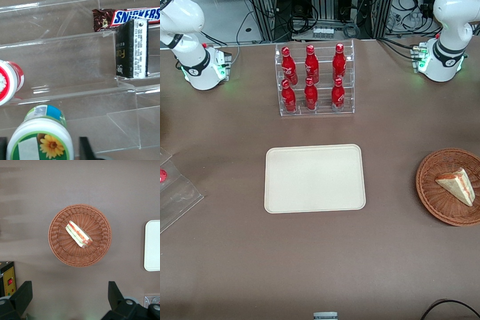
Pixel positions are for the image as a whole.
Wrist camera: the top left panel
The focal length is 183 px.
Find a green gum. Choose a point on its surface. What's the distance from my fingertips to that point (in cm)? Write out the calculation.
Where the fingertips would meet: at (43, 143), depth ≈ 15.5 cm
Green gum: at (39, 152), depth ≈ 13.9 cm
Forward = object depth - fingertip depth = 13.9 - 15.5 = -1.6 cm
Right of the fingertips ≈ -0.2 cm
Down from the fingertips ≈ 0.1 cm
Straight-line distance = sqrt(forward^2 + right^2 + down^2) = sqrt((-1.6)^2 + (-0.2)^2 + 0.1^2) = 1.6 cm
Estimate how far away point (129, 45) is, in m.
0.226
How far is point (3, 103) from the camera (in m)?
0.201
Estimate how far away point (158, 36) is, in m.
0.354
